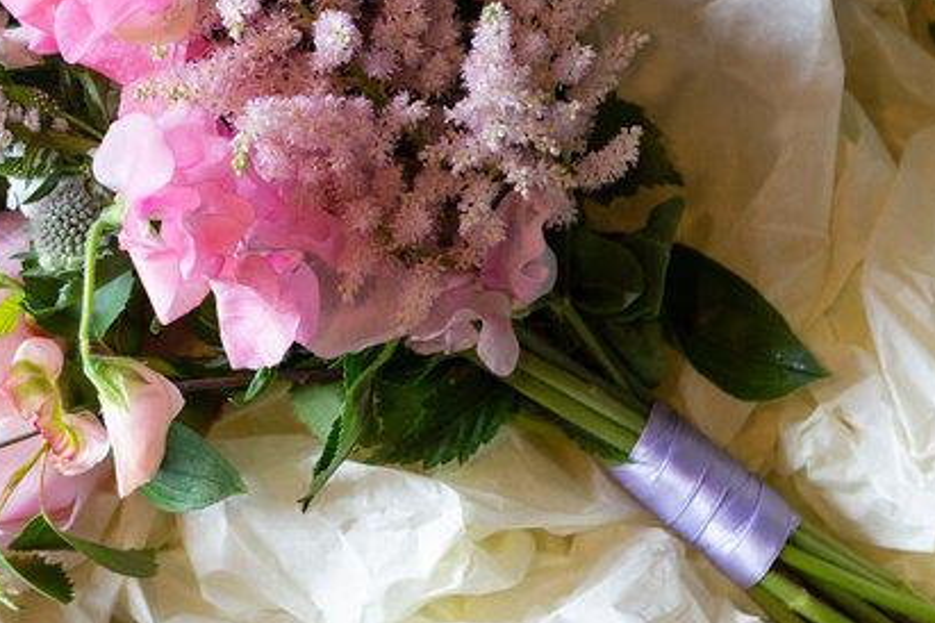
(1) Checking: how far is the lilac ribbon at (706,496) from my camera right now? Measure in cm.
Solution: Approx. 66.6 centimetres
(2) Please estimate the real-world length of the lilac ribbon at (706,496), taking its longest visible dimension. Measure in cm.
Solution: Approx. 5.1 centimetres
